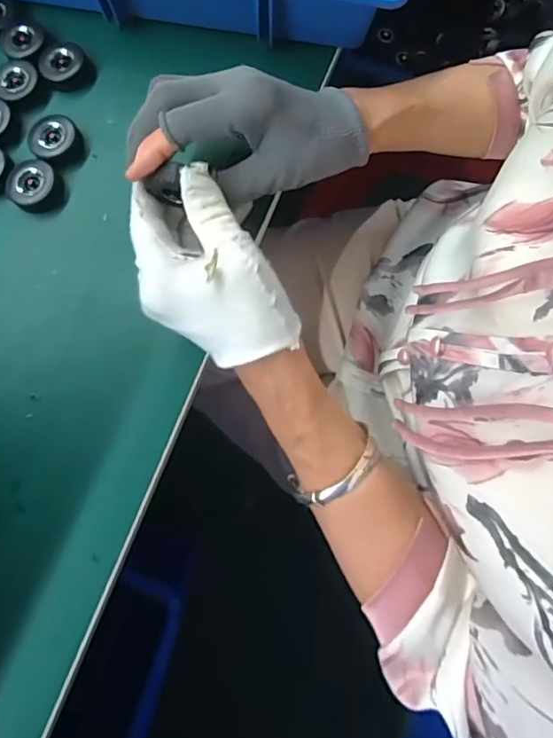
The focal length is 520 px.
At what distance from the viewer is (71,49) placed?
0.356m

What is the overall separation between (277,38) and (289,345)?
25.4 cm

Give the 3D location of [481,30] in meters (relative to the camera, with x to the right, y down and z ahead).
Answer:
(0.281, -0.458, 0.624)

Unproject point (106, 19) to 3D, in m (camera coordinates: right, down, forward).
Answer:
(-0.138, -0.282, 0.357)

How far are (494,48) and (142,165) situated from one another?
0.588m

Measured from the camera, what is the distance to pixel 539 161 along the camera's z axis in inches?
11.40

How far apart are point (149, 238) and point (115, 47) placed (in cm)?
20.8

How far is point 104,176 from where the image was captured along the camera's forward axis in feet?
1.226

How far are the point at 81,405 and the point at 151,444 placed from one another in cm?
5.5

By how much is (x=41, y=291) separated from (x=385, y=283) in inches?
11.07

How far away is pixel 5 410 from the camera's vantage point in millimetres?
370

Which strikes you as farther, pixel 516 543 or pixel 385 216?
pixel 385 216

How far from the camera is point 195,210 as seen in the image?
0.289 meters

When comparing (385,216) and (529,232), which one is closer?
(529,232)

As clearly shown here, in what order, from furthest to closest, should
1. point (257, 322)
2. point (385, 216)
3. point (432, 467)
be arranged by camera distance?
point (385, 216) → point (432, 467) → point (257, 322)

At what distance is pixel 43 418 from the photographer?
37.2 centimetres

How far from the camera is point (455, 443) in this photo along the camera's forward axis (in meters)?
0.328

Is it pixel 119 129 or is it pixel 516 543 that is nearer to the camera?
pixel 516 543

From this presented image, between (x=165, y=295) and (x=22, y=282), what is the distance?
0.482ft

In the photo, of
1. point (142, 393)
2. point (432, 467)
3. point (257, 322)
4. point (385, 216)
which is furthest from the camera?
point (385, 216)

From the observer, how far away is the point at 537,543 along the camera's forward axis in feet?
0.922

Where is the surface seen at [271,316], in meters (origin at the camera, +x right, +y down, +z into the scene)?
(-0.003, -0.034, 0.294)

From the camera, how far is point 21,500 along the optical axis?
36.6cm
